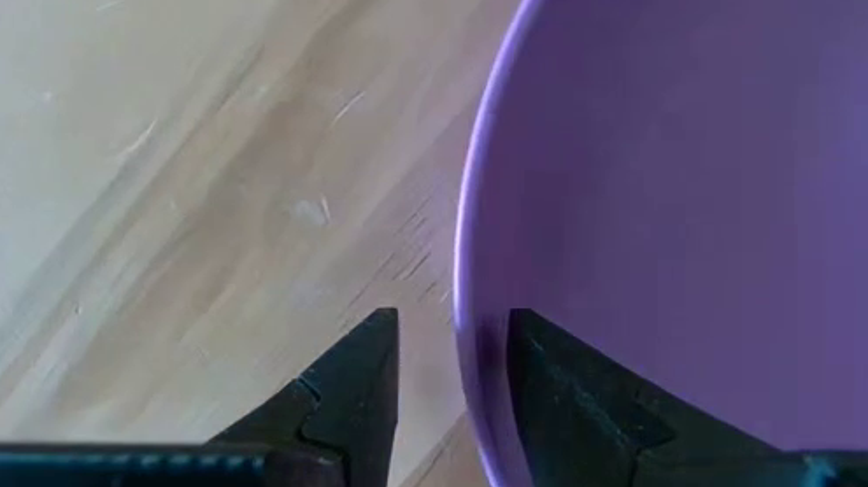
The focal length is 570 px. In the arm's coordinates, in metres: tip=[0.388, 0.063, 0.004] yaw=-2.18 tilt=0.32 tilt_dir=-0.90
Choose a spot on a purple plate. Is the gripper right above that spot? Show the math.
Purple plate: at (714, 198)
Where the gripper would land: (461, 334)
Gap right in the picture ~ 0.056 m
Gap up in the picture ~ 0.026 m
Picture right, in the arm's axes = (cos(yaw), sin(yaw)) = (cos(-2.18), sin(-2.18)) = (-0.572, -0.820)
Picture up, in the arm's axes = (-sin(yaw), cos(yaw)) = (0.820, -0.572)
Move = gap right * picture right + gap up * picture up = 0.056 * (-0.572, -0.820) + 0.026 * (0.820, -0.572) = (-0.011, -0.061) m
New position = tip + move = (0.388, 0.063) + (-0.011, -0.061) = (0.377, 0.002) m
Length of the move = sqrt((-0.011)**2 + (-0.061)**2) = 0.062 m
Lined up (within 0.02 m)? 0.062 >= 0.02, so no
